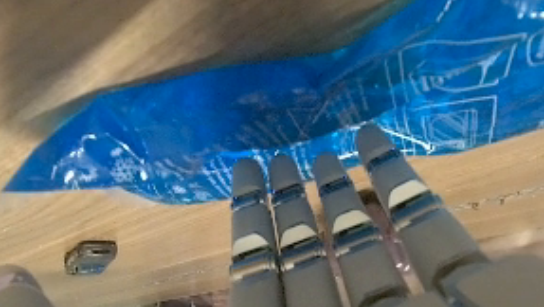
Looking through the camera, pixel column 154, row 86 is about 15.1 cm away.
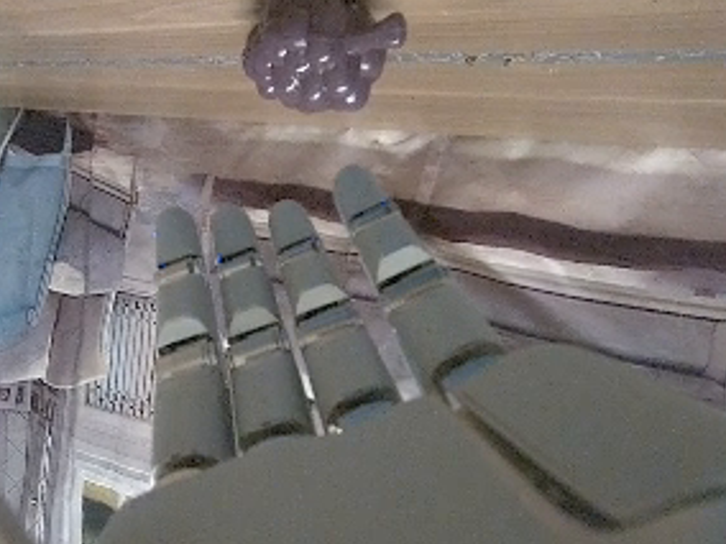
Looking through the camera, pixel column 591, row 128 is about 59.1 cm away.
